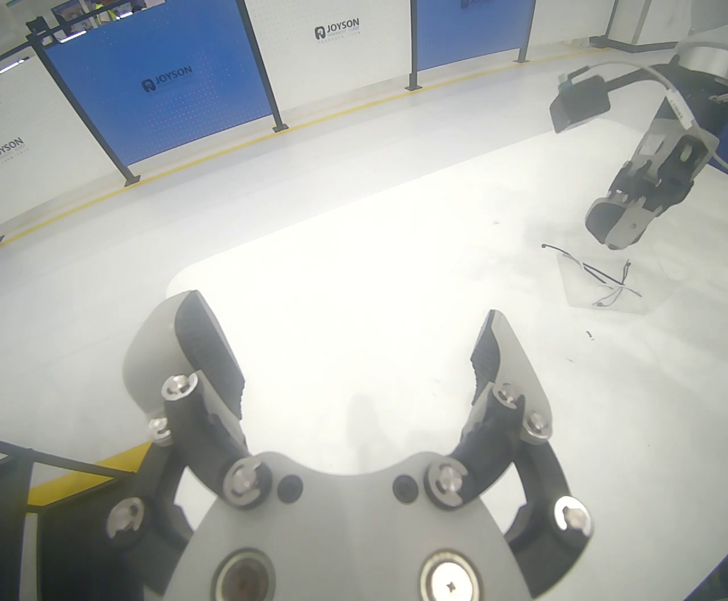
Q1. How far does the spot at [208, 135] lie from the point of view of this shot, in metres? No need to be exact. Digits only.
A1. 2.41

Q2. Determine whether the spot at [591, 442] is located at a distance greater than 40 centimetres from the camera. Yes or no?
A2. no

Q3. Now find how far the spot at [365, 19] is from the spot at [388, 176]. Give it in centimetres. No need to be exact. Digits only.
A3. 159

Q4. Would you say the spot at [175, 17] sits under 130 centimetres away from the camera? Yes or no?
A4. no

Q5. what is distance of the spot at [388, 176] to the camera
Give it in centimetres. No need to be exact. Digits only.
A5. 183

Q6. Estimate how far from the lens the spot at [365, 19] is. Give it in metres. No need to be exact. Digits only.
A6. 2.17

